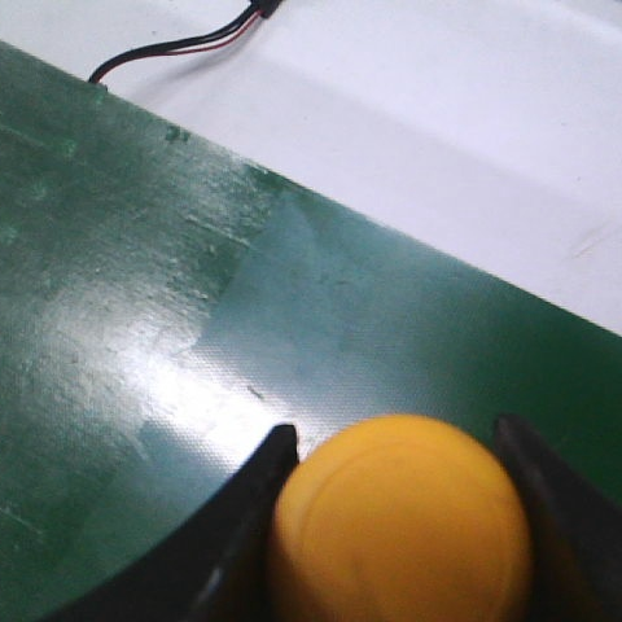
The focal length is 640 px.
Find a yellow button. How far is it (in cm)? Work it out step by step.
Location: (399, 525)
Edge pixels: (275, 518), (525, 518)
Apparent size = 525 - 275 = 250 px
Actual size: about 3.4 cm
Depth = focal length * actual size / apparent size = 640 * 3.4 / 250 = 8.7 cm
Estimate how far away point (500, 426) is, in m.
0.109
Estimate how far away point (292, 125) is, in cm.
27.3
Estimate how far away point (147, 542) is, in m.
0.157
